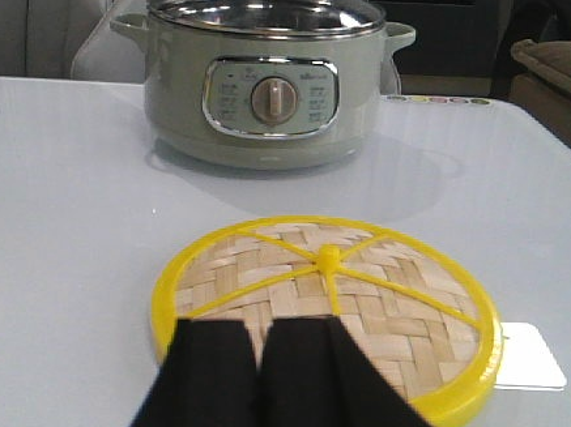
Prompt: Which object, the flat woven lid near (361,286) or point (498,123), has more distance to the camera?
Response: Point (498,123)

